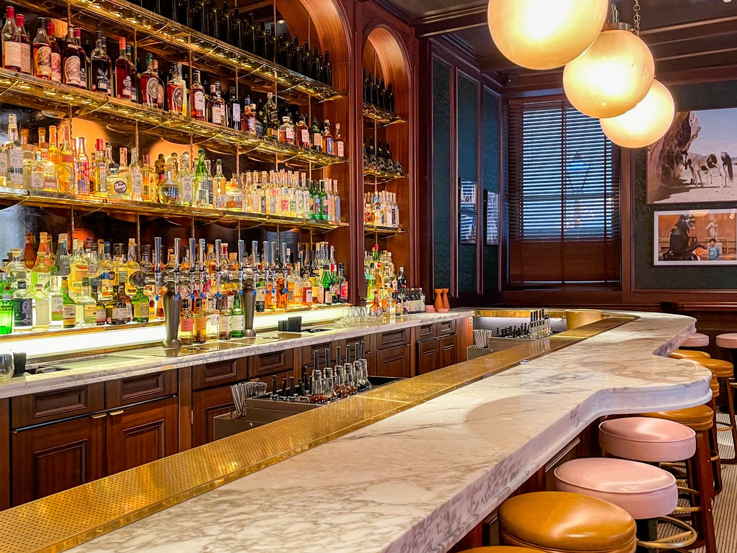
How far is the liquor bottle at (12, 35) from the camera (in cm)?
295.9
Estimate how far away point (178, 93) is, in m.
3.81
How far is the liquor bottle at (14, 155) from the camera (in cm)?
294.7
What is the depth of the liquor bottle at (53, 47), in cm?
317.8
